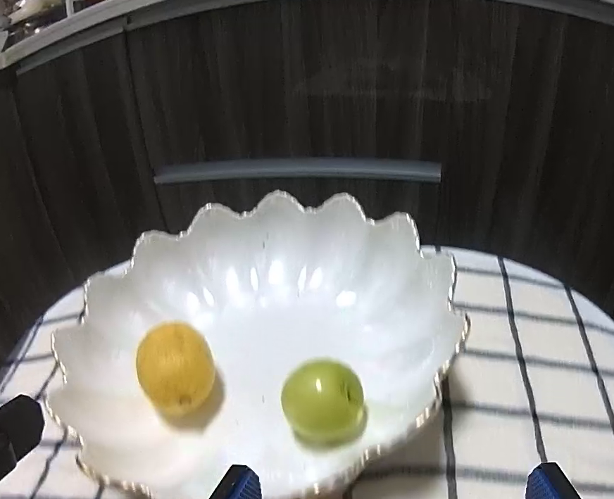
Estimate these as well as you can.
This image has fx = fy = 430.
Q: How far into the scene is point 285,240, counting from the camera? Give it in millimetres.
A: I'd estimate 398mm.
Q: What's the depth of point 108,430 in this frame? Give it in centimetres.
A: Looks like 25.2cm.
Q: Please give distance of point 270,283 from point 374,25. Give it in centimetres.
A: 49.9cm
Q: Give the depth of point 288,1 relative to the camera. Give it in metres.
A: 0.661m, roughly.
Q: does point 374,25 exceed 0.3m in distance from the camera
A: Yes
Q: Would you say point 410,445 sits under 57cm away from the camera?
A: Yes
